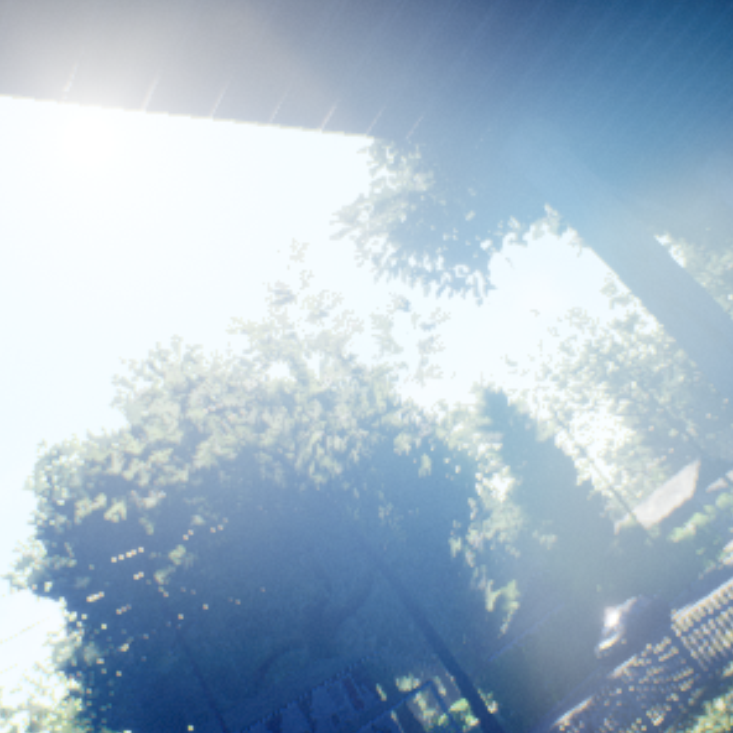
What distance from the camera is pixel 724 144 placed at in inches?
214

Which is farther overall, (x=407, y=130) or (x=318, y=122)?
(x=407, y=130)

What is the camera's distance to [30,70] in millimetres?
2114

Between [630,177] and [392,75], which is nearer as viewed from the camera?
[392,75]

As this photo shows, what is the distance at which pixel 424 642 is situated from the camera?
265 ft

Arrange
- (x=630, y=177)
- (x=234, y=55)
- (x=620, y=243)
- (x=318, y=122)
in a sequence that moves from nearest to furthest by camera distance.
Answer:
(x=234, y=55)
(x=318, y=122)
(x=620, y=243)
(x=630, y=177)

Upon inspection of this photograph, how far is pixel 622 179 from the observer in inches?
226

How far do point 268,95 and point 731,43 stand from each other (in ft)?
9.86

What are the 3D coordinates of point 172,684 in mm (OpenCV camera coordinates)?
(-15360, 24965, 67396)

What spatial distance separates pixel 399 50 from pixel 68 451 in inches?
3015

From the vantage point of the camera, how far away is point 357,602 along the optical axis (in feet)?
230

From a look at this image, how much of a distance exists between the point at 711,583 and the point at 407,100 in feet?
134

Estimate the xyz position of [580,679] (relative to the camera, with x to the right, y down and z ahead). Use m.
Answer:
(10.37, 14.72, 39.24)

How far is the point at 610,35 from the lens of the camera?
11.5ft

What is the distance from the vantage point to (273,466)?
41.5m

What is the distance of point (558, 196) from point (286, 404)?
110 feet

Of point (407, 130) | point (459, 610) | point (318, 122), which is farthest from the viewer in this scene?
point (459, 610)

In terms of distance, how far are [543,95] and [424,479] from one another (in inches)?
2557

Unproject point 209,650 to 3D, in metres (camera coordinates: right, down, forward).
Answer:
(-13.83, 24.78, 74.73)

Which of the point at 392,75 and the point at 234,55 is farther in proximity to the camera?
the point at 392,75

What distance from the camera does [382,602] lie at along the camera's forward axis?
73072 mm

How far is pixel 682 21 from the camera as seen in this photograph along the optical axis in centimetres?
373

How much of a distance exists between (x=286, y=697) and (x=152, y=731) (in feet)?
67.1
